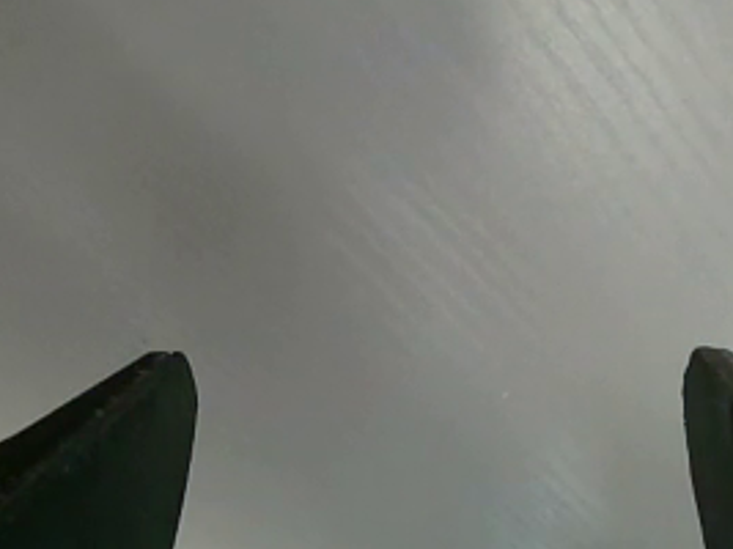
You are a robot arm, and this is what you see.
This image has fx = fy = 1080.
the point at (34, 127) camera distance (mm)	210
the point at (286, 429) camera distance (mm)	244
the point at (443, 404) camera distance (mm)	243
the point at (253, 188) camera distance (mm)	217
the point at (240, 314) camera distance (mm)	230
